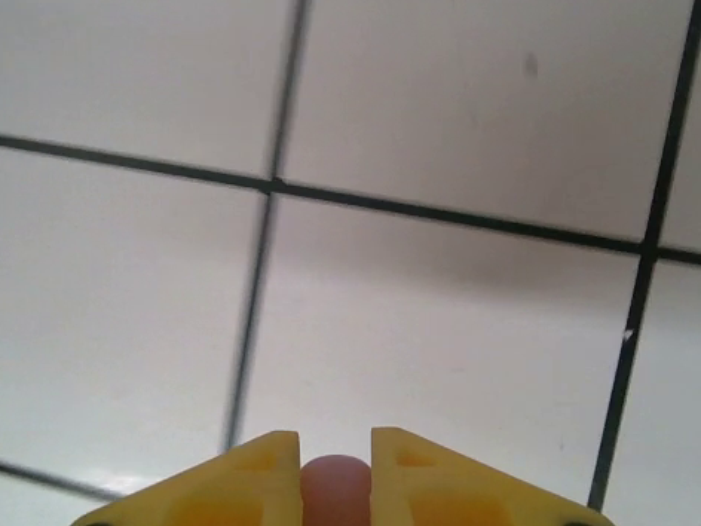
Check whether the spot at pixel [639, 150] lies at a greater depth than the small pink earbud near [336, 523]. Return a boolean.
true
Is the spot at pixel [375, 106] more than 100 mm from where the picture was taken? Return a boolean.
true
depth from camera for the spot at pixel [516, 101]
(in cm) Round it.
15 cm
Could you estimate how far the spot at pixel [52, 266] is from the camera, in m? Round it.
0.17 m
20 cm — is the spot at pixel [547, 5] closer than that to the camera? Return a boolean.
true
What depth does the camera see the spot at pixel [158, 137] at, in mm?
165 mm
